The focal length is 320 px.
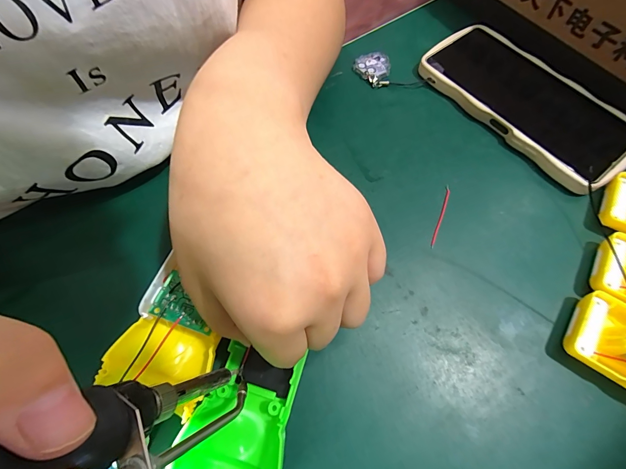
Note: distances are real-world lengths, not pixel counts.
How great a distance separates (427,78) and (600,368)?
23.4 centimetres

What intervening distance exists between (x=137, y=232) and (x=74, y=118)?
7.6cm

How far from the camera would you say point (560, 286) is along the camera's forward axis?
0.661 feet

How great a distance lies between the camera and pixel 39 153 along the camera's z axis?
0.17m

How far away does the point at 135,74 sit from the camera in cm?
18.6

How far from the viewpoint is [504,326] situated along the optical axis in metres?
0.19

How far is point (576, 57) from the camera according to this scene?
25.2cm

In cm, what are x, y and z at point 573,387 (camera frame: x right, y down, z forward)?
(14.6, 8.6, 17.8)

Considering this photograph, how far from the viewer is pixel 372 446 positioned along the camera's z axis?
169 millimetres

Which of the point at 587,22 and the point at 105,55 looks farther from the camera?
the point at 587,22

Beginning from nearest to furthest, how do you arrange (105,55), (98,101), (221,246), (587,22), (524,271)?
(221,246), (105,55), (98,101), (524,271), (587,22)

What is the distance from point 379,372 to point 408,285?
0.06 meters

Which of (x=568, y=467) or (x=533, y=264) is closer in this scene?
(x=568, y=467)

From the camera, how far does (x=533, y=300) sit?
199mm

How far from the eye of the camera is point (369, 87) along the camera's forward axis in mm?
274

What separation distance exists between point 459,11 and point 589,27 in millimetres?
118

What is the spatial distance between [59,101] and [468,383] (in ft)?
0.86

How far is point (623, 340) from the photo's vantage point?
0.553ft

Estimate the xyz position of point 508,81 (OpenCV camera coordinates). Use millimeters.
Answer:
(199, -156, 322)

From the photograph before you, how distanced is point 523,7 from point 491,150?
0.434 ft

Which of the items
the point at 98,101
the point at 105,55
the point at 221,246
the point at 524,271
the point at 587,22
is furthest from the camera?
the point at 587,22

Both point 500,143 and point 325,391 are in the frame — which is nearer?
point 325,391

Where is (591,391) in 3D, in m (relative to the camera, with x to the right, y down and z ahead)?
(0.156, 0.088, 0.177)
